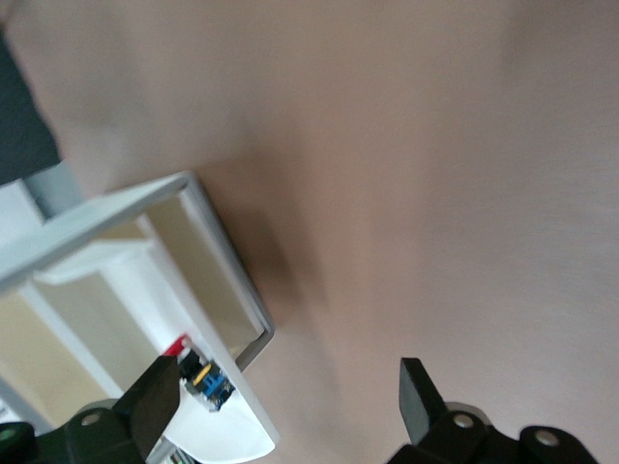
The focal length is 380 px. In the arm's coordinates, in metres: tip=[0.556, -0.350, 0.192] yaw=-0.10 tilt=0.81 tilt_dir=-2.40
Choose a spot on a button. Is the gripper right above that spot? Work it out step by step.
Button: pixel (198, 374)
Spot straight below the gripper: (441, 188)
Error right in the picture ≈ -0.150 m
Error up in the picture ≈ -0.176 m
Picture right, in the arm's axes = (cos(yaw), sin(yaw)) = (cos(-0.10), sin(-0.10)) = (0.995, -0.100)
Picture up, in the arm's axes = (-sin(yaw), cos(yaw)) = (0.100, 0.995)
Move = error right × picture right + error up × picture up = -0.150 × (0.995, -0.100) + (-0.176) × (0.100, 0.995) = (-0.167, -0.160) m
Target = tip + move = (0.556, -0.350) + (-0.167, -0.160) = (0.389, -0.510) m
Distance to move = √((-0.167)² + (-0.160)²) = 0.231 m
Lined up (within 0.02 m)? 0.231 ≥ 0.02, so no
